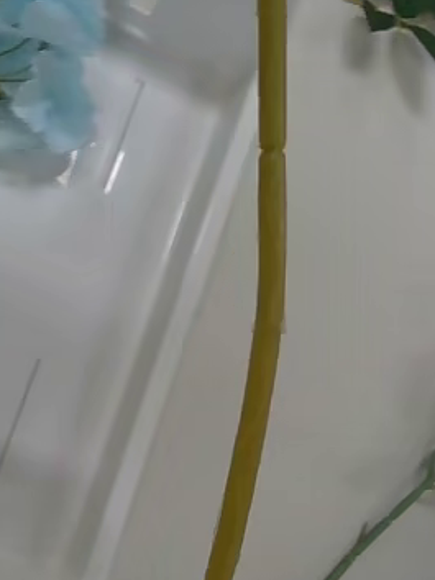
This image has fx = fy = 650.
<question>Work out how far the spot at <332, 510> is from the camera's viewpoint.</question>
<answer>16.7 in.</answer>
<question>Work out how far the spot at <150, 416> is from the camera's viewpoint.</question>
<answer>13.4 in.</answer>
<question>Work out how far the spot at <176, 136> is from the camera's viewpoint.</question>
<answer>16.0 in.</answer>
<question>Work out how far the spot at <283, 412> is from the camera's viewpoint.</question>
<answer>16.5 in.</answer>
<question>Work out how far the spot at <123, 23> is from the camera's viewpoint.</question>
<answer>15.7 in.</answer>
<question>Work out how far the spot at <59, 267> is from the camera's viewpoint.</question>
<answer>14.3 in.</answer>
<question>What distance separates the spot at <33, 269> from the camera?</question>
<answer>14.0 in.</answer>
